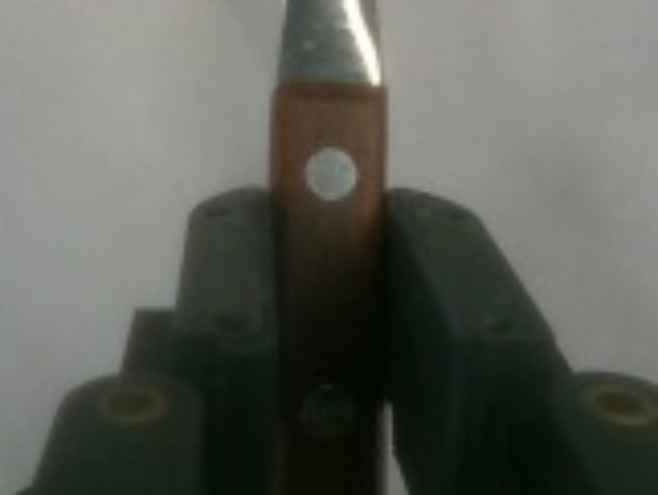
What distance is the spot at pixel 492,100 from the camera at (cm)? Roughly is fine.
About 15 cm
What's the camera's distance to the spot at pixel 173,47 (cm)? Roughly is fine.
About 16 cm
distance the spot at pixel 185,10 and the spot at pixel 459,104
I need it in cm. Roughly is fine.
About 5 cm
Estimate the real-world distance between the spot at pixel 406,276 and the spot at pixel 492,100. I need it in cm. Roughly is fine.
About 8 cm
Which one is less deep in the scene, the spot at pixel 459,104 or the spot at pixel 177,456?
The spot at pixel 177,456
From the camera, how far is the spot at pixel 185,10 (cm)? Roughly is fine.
About 16 cm
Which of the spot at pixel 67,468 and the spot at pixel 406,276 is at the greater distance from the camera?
The spot at pixel 406,276
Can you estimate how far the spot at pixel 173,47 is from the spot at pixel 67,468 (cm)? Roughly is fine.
About 11 cm
